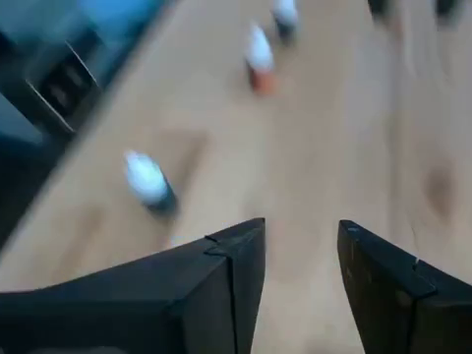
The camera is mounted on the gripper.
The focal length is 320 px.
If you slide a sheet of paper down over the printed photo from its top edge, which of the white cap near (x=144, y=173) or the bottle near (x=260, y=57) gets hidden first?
the bottle
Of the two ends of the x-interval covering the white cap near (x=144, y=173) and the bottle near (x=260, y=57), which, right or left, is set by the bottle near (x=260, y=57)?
right
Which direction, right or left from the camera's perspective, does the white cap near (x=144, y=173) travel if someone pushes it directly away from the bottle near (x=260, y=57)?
left
